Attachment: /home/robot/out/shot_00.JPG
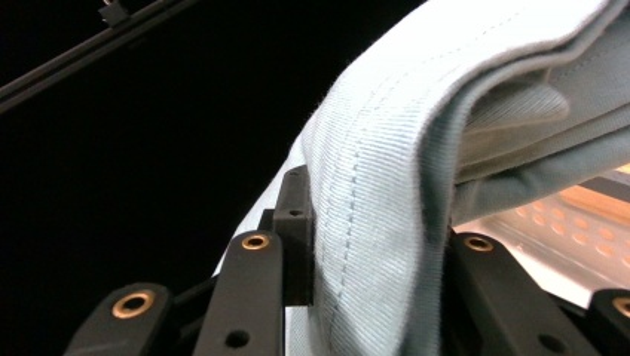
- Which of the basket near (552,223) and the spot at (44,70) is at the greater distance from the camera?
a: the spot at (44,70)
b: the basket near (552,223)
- a: the spot at (44,70)
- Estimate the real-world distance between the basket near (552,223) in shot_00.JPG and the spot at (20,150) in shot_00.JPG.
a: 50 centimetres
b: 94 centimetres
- b: 94 centimetres
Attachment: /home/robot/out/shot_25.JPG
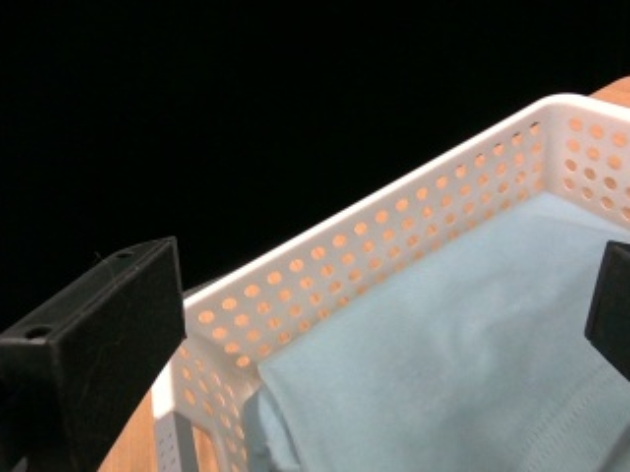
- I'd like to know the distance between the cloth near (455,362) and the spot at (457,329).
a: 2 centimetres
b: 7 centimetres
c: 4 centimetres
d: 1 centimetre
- a: 2 centimetres
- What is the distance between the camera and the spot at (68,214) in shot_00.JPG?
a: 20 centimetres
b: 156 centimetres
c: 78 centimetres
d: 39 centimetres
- c: 78 centimetres
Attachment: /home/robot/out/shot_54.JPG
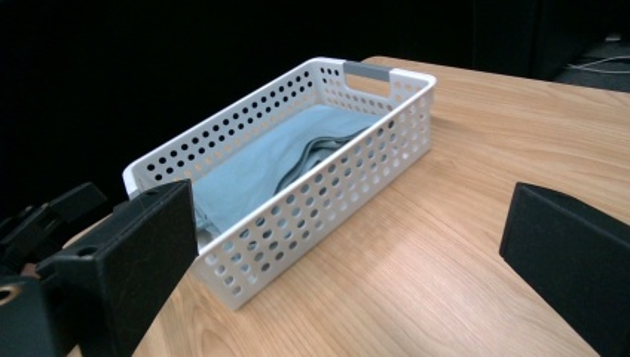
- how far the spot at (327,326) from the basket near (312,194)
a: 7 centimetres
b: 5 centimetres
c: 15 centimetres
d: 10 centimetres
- d: 10 centimetres
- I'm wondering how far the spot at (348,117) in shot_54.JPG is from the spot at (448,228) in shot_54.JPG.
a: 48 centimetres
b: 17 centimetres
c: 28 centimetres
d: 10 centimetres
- b: 17 centimetres
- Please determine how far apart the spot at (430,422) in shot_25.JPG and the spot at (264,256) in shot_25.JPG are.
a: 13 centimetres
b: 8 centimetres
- a: 13 centimetres
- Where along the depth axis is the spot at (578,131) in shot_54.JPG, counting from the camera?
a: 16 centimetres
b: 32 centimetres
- b: 32 centimetres
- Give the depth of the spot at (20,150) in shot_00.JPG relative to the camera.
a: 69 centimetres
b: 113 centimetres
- a: 69 centimetres
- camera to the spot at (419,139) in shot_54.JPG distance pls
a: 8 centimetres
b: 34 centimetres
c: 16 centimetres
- b: 34 centimetres
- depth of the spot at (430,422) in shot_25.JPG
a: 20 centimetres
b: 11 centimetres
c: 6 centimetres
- a: 20 centimetres
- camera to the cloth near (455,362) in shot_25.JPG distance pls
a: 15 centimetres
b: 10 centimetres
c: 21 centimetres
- c: 21 centimetres
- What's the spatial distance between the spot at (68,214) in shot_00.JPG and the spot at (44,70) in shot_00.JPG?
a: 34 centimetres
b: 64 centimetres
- a: 34 centimetres
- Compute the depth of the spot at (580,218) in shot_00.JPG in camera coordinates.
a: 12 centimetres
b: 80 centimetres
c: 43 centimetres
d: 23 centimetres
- d: 23 centimetres
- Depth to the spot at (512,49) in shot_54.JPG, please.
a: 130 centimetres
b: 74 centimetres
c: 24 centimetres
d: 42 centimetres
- a: 130 centimetres
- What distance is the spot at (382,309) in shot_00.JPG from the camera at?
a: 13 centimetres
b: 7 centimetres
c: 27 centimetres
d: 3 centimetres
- b: 7 centimetres
